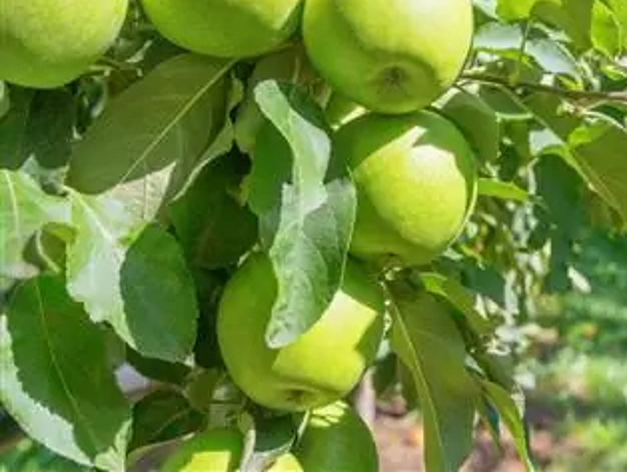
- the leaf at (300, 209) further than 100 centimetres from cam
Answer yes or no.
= no
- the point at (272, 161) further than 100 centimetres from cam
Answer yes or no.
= no
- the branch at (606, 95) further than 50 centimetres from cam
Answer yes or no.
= yes
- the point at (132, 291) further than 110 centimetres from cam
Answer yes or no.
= no
